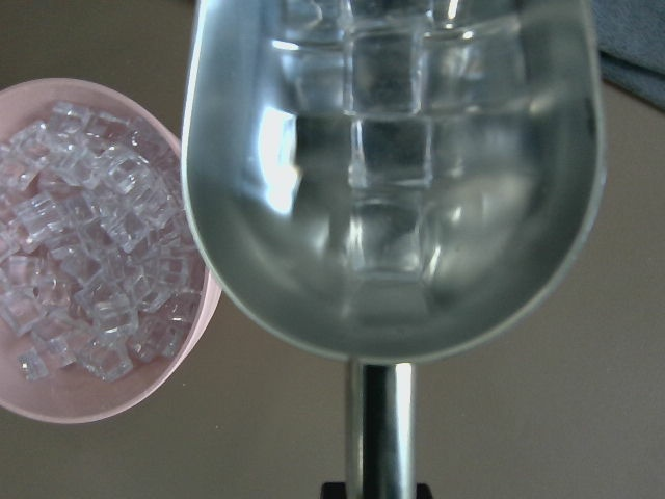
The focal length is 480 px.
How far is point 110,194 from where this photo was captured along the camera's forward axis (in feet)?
1.008

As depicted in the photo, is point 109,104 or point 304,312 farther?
point 109,104

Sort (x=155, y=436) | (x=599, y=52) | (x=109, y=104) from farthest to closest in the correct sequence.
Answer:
1. (x=155, y=436)
2. (x=599, y=52)
3. (x=109, y=104)

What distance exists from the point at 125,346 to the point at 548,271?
28.9 cm

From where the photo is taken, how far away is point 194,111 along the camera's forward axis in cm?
11.5

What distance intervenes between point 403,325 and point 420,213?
0.030 m

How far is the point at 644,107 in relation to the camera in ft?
0.998

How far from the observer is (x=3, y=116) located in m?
0.296

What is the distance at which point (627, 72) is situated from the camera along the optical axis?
0.300m

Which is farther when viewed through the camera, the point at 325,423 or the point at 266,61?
the point at 325,423

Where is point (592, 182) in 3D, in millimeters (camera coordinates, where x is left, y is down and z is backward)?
(-61, -15, -113)

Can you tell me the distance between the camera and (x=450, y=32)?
0.123 meters

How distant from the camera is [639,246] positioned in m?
0.308

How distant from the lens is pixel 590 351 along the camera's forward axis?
316 millimetres

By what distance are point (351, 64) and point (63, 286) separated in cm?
29.0

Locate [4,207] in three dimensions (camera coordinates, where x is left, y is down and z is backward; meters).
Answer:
(0.219, -0.027, -0.319)

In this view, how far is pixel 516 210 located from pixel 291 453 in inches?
11.81

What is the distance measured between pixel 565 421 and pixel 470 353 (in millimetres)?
76

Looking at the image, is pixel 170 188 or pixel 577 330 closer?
pixel 170 188

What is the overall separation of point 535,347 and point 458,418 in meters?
0.072

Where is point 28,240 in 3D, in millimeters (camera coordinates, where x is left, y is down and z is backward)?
(209, -5, -328)

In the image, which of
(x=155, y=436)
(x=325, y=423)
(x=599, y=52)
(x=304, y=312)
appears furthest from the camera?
(x=155, y=436)

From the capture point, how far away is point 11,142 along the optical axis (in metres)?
0.312
